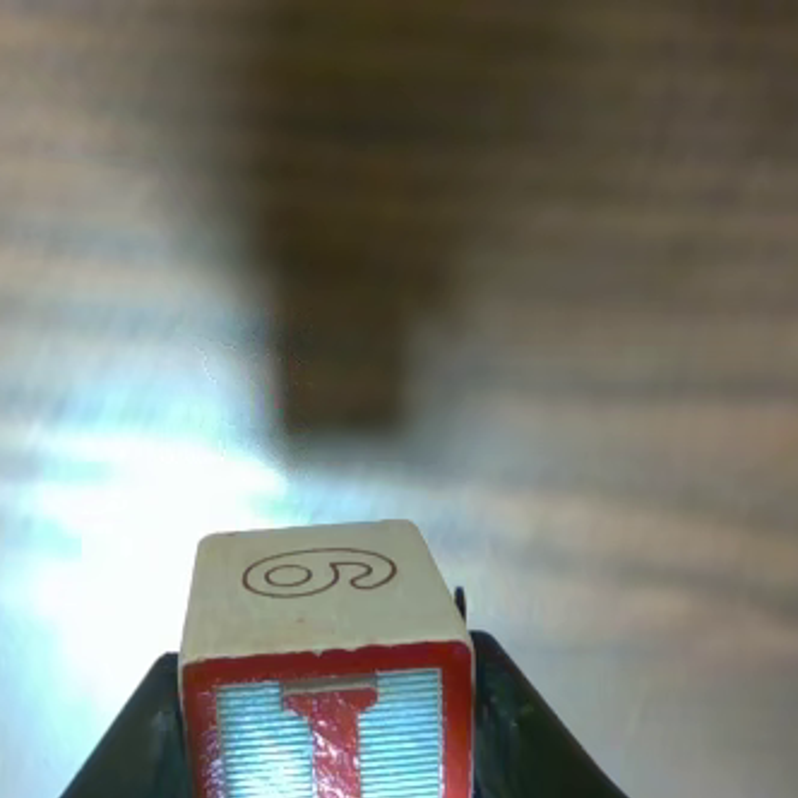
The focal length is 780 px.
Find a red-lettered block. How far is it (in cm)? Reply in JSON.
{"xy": [325, 657], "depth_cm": 7.8}
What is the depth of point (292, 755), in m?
0.08
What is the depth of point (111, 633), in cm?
14.9
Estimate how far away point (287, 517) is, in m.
0.14
